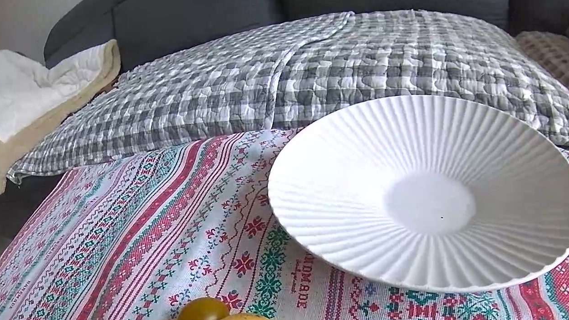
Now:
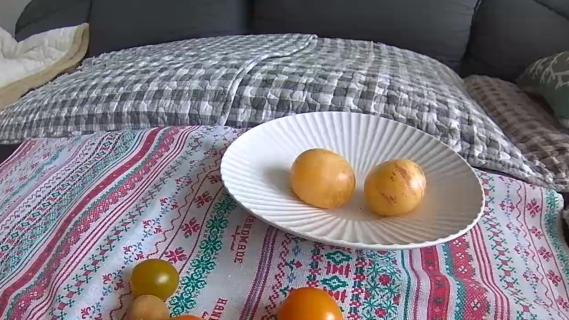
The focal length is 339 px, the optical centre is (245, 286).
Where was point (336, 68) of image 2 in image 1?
[383, 45]
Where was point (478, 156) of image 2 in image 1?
[560, 132]
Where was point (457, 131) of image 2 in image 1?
[532, 103]
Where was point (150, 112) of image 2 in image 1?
[188, 125]
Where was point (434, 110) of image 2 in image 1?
[501, 80]
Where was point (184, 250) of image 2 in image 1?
[239, 293]
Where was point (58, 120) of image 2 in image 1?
[96, 145]
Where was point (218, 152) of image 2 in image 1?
[268, 162]
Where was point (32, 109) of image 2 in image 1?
[70, 137]
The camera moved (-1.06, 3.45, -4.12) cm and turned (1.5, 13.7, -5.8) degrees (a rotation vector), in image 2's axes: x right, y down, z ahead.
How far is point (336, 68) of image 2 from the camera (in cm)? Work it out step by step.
In image 1: (383, 45)
Lens distortion: too large to triangulate
Depth by eye ≈ 38.3 cm
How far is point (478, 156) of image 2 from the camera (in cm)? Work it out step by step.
In image 1: (560, 132)
Lens distortion: too large to triangulate
Depth by eye ≈ 26.9 cm
